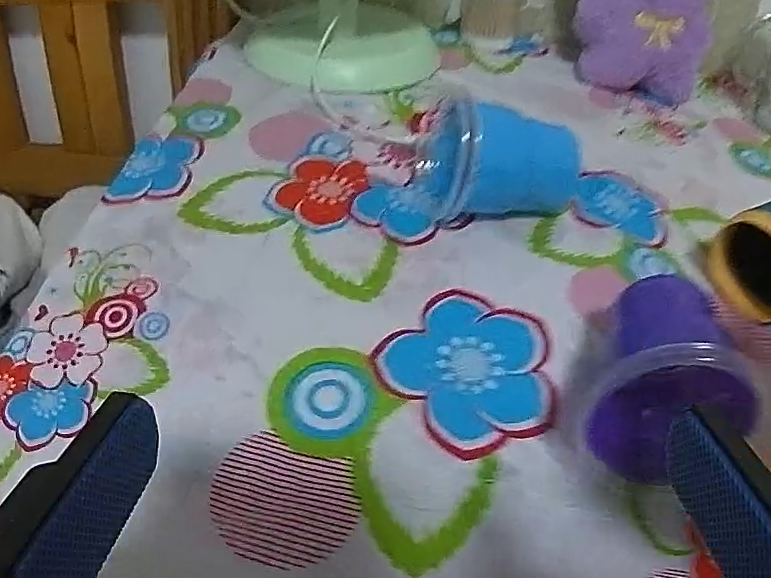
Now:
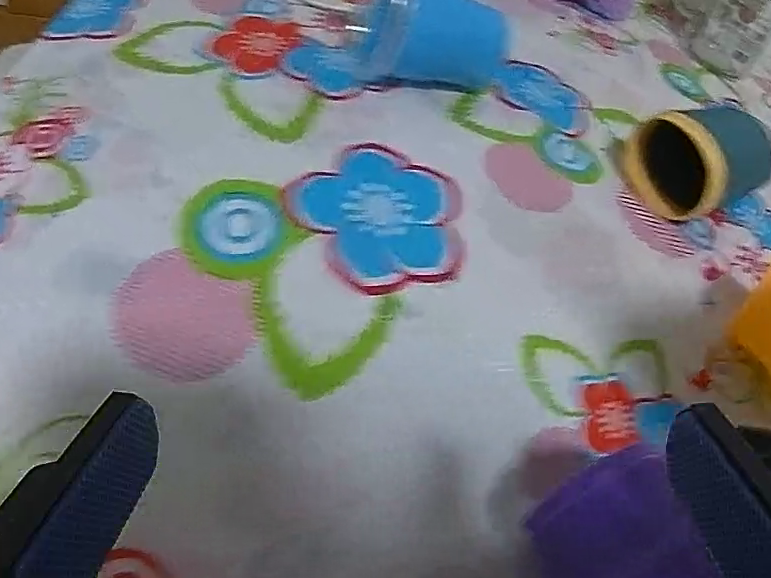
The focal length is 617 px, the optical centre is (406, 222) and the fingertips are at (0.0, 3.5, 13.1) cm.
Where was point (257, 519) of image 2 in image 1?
out of view
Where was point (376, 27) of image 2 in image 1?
[444, 164]
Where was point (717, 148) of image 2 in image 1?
out of view
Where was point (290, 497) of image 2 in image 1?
out of view
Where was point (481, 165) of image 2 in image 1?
[567, 297]
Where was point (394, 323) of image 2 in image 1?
[495, 486]
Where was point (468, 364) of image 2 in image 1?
[572, 516]
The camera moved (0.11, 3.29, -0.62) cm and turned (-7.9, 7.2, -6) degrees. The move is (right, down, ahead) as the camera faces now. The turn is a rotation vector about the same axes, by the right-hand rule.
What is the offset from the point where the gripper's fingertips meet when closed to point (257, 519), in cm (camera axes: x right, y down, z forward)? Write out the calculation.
Match in image 1: out of view, so can't triangulate
Depth by eye ≈ 17.8 cm
Right of the camera ≈ -4.8 cm
Down from the camera ≈ 9.6 cm
From the fingertips = (right, down, depth) − fingertips = (-4.8, 9.6, 17.8) − (0.0, 3.5, 13.1) = (-4.8, 6.1, 4.7) cm
Between the fingers? no
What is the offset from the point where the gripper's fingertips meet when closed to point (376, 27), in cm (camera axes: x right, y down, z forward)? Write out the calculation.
Match in image 1: (444, 164)
Lens distortion: too large to triangulate
Depth by eye ≈ 35.2 cm
Right of the camera ≈ -1.8 cm
Down from the camera ≈ -11.5 cm
From the fingertips = (right, down, depth) − fingertips = (-1.8, -11.5, 35.2) − (0.0, 3.5, 13.1) = (-1.8, -15.0, 22.1) cm
Between the fingers? no
